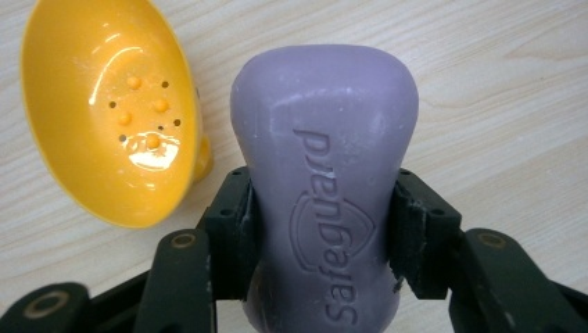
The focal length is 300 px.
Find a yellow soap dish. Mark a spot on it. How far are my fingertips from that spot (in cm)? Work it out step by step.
Where the fingertips would meet: pixel (319, 186), depth ≈ 11.4 cm
Yellow soap dish: pixel (111, 110), depth ≈ 16.9 cm
Forward = object depth − fingertip depth = 16.9 − 11.4 = 5.5 cm
Right of the fingertips ≈ -11.3 cm
Down from the fingertips ≈ -3.9 cm
Distance = √(forward² + right² + down²) = √(5.5² + (-11.3)² + (-3.9)²) = 13.2 cm
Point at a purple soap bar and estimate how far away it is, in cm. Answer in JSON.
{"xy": [323, 174], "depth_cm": 7.5}
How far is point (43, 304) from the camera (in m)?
0.052
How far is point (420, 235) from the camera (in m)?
0.072
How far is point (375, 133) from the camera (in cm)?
7.3
